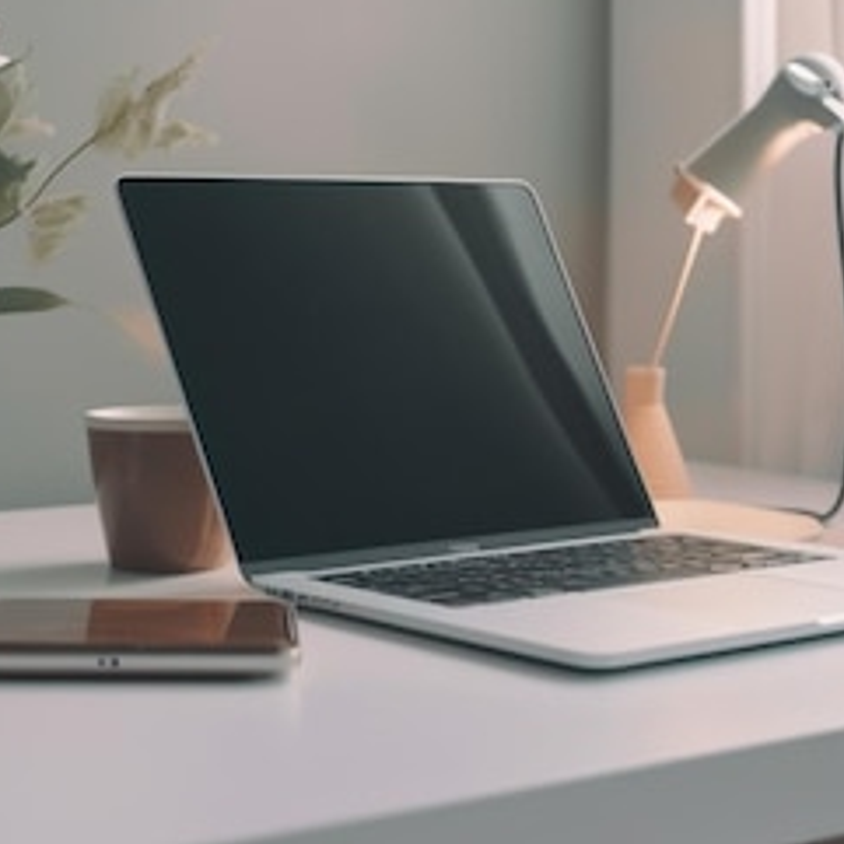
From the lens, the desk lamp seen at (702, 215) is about one hundred sixty-three centimetres away.
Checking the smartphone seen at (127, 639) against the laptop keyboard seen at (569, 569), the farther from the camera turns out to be the laptop keyboard.
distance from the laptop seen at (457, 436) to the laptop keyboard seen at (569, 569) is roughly twelve centimetres
